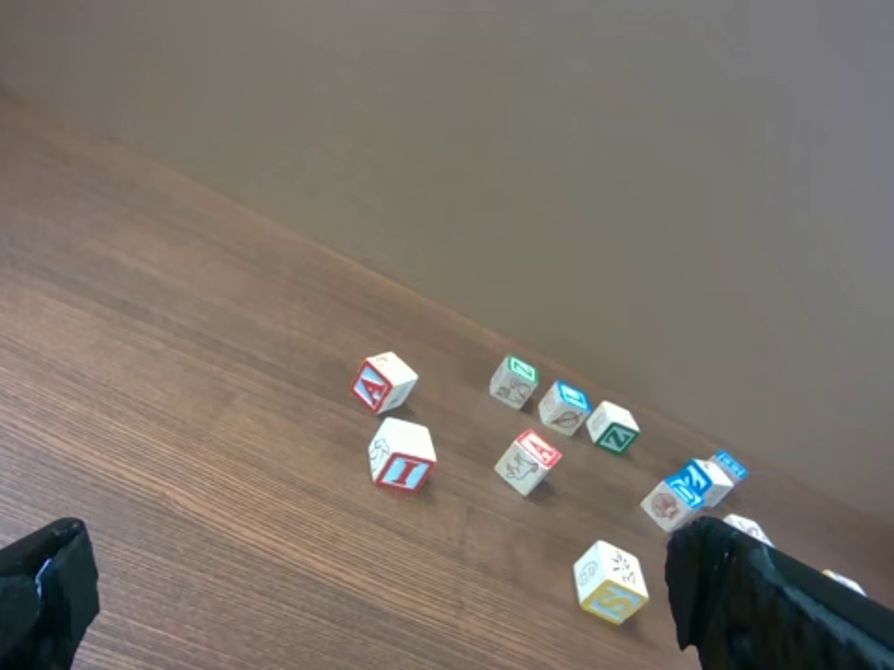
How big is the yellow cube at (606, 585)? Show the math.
True size ≈ 4.5 cm
Opposite edges: (583, 609), (636, 556)
Size in the image = sqrt((636 - 583)^2 + (609 - 556)^2) = 75 px
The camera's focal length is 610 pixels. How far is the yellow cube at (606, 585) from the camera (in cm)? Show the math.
Distance = focal length * true size / size in the image = 610 * 4.5 / 75 = 36.6 cm
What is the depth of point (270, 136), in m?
0.584
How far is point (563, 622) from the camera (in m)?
0.339
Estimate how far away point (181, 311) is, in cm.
41.8
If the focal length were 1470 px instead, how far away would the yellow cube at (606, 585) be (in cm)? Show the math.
Distance = focal length * true size / size in the image = 1470 * 4.5 / 75 = 88.2 cm
